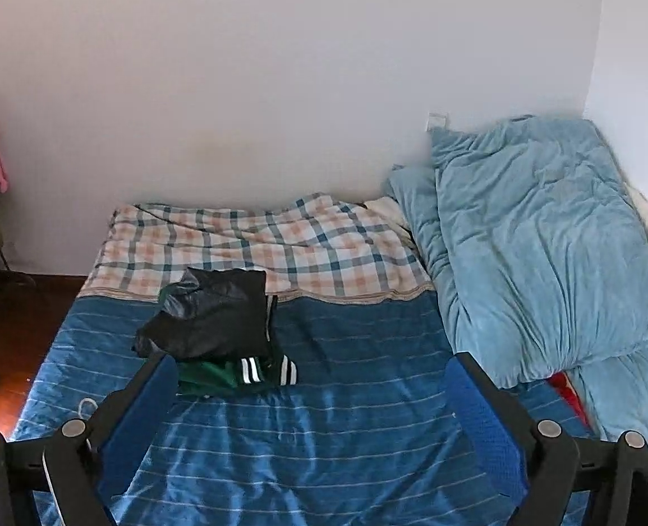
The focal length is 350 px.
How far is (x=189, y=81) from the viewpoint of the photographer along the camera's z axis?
39.79 inches

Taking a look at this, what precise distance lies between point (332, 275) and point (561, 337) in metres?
0.696

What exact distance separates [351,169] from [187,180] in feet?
2.118

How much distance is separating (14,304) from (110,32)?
4.975 ft

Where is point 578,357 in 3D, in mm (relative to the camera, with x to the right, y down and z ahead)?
(693, 259, 720)

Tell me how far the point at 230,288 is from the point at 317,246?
0.456 m

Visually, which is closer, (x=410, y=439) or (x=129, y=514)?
(x=129, y=514)

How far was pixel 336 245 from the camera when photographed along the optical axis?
1125 millimetres

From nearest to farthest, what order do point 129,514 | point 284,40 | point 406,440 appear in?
point 129,514
point 406,440
point 284,40

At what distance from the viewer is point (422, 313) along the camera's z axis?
0.944 meters

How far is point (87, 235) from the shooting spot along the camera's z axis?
1348 mm

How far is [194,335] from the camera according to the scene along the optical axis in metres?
0.676

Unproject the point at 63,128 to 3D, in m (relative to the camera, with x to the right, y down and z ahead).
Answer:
(-1.053, -0.544, 1.023)

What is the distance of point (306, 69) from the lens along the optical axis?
1.034 m

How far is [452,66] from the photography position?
104.3cm

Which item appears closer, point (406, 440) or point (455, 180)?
point (406, 440)

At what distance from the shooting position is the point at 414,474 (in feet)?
1.996

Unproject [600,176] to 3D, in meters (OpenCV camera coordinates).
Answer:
(1.022, -0.306, 0.935)

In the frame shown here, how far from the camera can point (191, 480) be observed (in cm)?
55.5

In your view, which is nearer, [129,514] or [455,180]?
[129,514]

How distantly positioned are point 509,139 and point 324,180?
0.755m

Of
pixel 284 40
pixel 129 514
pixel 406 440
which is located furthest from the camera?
pixel 284 40

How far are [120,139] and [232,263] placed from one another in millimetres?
688
